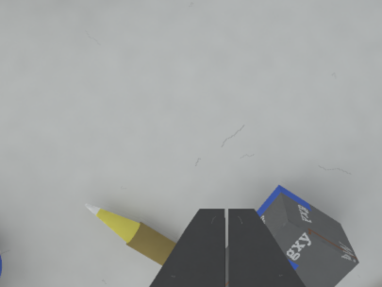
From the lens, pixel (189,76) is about 8.1in away.
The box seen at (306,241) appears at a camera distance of 7.5in.
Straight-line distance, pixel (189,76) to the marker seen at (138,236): 4.1in.
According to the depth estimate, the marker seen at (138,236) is 9.1in from the camera.
